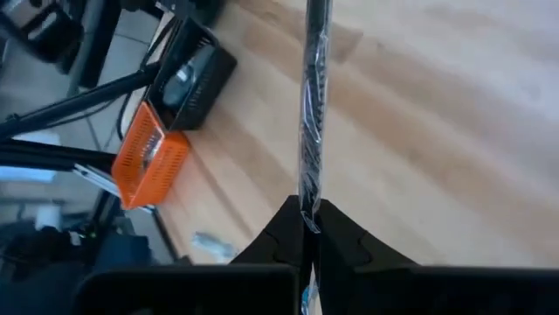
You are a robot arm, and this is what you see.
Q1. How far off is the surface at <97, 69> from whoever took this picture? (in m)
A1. 0.757 metres

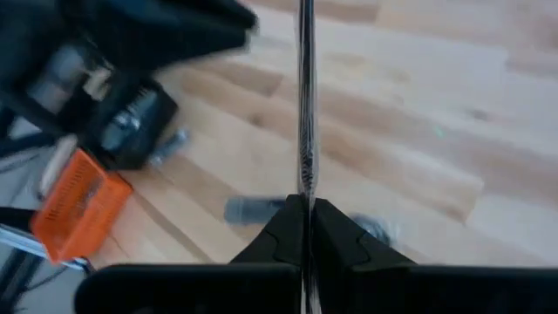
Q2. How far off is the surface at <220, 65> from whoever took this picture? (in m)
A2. 0.455 metres

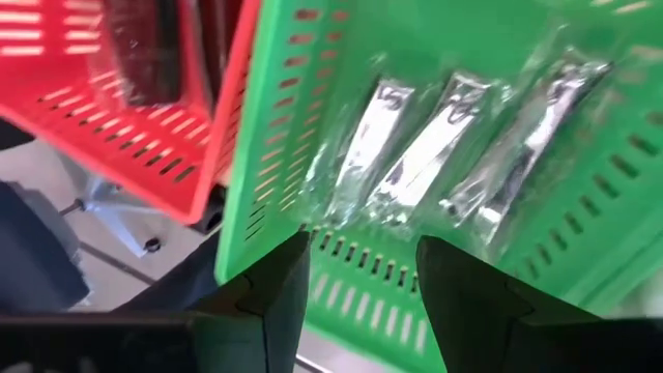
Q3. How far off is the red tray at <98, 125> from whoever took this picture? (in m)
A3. 0.148 metres

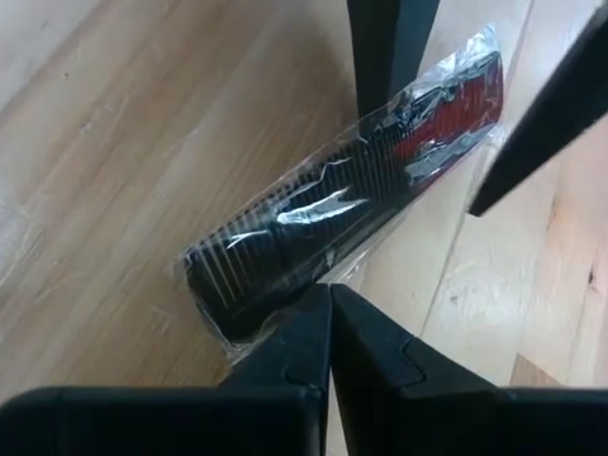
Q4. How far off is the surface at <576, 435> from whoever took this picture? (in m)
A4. 0.036 metres

